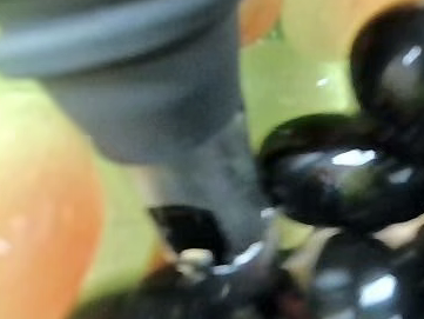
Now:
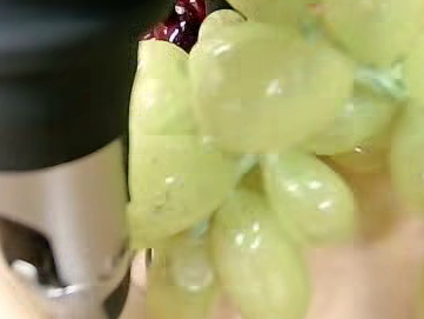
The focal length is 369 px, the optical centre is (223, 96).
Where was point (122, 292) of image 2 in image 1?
on the gripper
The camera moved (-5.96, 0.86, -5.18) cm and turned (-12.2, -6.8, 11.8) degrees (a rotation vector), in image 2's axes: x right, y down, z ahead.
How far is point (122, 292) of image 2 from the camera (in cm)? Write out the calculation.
In image 1: it moves with the camera, so can't triangulate
Estimated depth ≈ 8.0 cm
